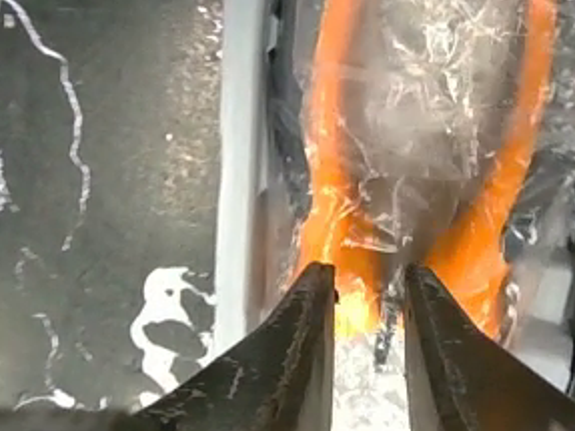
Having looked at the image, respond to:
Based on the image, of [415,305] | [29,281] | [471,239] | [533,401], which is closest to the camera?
[533,401]

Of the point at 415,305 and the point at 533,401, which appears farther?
the point at 415,305

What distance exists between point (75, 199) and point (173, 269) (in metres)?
0.03

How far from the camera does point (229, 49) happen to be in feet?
0.48

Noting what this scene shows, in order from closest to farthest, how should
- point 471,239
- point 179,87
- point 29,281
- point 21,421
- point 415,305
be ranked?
1. point 21,421
2. point 415,305
3. point 471,239
4. point 179,87
5. point 29,281

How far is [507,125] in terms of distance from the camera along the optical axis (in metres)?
0.14

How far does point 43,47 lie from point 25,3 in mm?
10

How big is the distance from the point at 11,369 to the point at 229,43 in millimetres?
129

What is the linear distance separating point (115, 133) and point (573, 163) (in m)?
0.11

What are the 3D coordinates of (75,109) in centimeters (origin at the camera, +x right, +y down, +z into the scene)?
(-4.9, -2.5, 18.9)

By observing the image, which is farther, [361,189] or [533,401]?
[361,189]

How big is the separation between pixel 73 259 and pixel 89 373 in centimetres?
3.5

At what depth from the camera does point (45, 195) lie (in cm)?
20.2

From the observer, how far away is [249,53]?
147mm

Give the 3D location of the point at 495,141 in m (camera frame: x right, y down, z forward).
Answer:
(0.037, -0.013, 0.137)

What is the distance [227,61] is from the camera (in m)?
0.15

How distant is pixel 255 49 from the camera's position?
0.479 ft

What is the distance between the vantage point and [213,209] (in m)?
0.19

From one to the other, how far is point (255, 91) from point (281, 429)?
3.38 inches

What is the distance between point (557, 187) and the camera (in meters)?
0.14

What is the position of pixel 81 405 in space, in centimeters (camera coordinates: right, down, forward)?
(-5.7, 5.3, 22.9)

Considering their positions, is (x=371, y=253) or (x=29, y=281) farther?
(x=29, y=281)

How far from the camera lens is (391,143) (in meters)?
0.14
